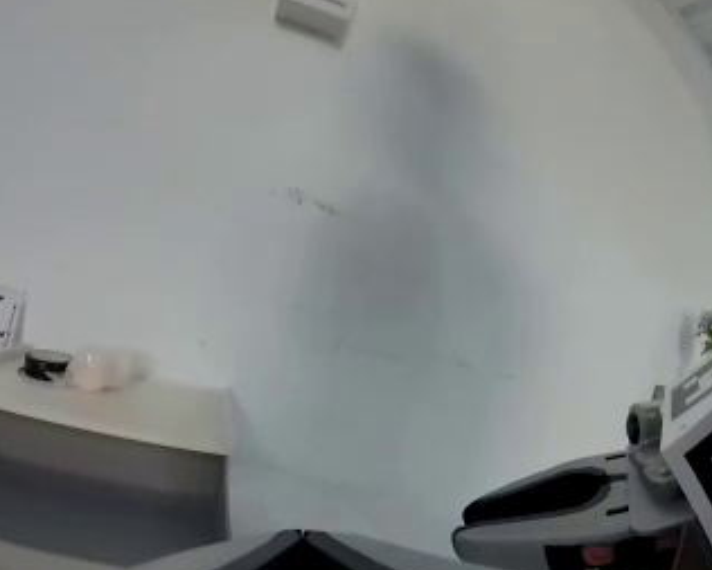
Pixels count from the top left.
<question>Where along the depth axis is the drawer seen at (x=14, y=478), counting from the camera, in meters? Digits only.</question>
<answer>0.151</answer>
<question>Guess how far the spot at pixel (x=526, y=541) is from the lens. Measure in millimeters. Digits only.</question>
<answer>128</answer>
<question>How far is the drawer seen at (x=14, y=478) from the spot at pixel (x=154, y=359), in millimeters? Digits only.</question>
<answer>184</answer>
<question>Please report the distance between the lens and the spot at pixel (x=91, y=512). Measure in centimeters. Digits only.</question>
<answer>16.3</answer>
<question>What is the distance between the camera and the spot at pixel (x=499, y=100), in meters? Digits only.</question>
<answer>0.513</answer>
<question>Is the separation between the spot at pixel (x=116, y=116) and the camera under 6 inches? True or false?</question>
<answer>False.</answer>
